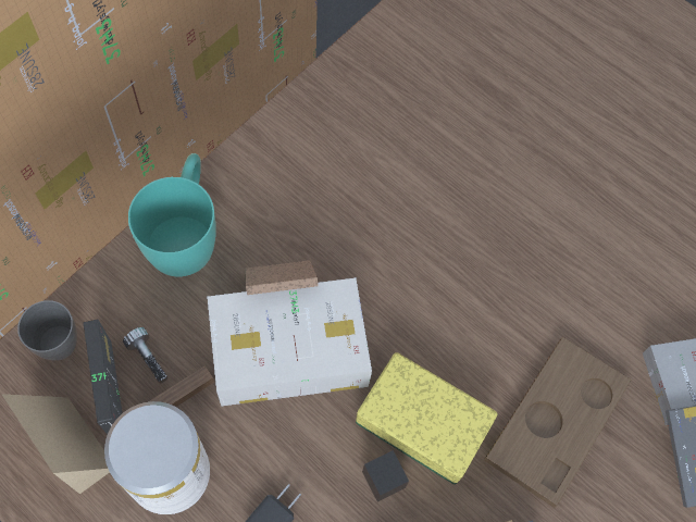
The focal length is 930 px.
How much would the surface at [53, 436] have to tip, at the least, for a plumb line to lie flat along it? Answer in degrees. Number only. 22
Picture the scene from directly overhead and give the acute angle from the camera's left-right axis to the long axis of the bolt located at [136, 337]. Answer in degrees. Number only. 54
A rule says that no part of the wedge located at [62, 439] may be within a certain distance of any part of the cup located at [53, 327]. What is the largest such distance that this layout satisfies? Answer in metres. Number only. 0.04
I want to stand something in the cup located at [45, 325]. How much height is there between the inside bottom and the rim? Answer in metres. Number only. 0.05
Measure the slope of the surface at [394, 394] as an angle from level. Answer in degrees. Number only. 0
